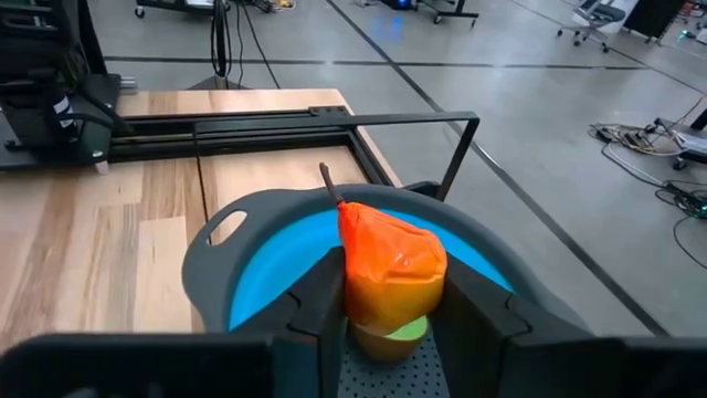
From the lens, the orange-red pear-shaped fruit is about 8 cm away.
